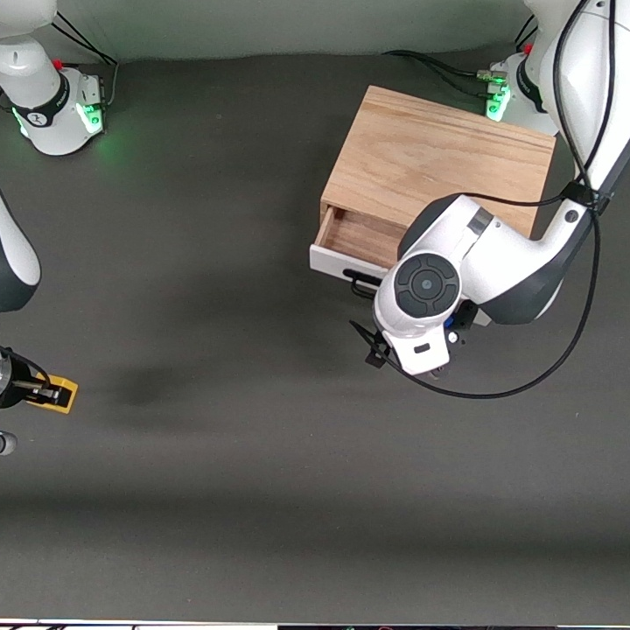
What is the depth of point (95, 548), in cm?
98.2
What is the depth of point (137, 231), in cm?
119.3
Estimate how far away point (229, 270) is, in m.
1.157
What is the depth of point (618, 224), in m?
1.148
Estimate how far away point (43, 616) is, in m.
0.948
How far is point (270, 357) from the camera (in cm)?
108.7
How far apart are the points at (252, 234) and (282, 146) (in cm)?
21.6
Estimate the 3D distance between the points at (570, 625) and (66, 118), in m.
1.318
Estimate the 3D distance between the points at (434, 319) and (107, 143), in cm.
94.6
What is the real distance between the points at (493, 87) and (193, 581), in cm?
116.4
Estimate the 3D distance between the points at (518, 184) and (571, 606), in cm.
69.2
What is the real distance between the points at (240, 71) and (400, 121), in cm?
49.0
